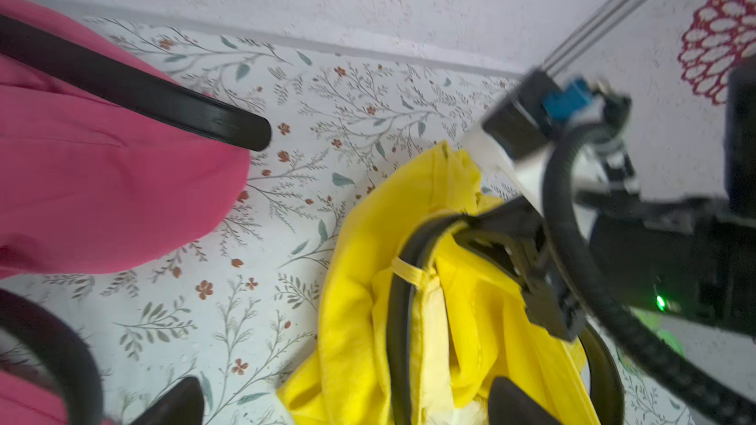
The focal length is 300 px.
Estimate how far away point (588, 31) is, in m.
0.590
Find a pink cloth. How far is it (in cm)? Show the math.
Pixel: (84, 188)
Opposite edges: (29, 271), (99, 98)
Apparent size = sqrt((99 - 29)^2 + (271 - 98)^2) = 187 px
True size ≈ 14.3 cm
Distance from the camera = focal length * true size / apparent size = 300 * 14.3 / 187 = 22.9 cm
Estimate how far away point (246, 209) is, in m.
0.333
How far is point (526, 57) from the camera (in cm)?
62.8
